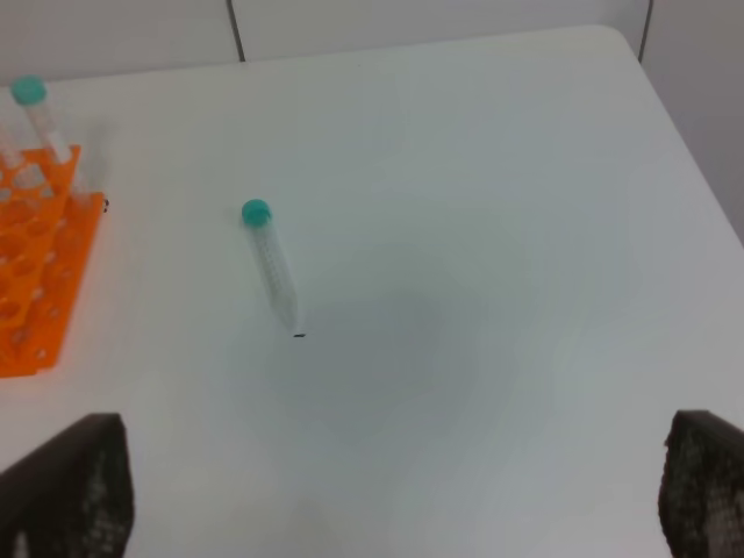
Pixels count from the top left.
### Toward which side of the frame must the test tube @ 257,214 be moved to get to the teal cap @ 29,90? Pick left or right.
A) right
B) left
B

### Does the test tube need to move down or up in the image so that it reaches the teal cap @ 29,90?
A) down
B) up
B

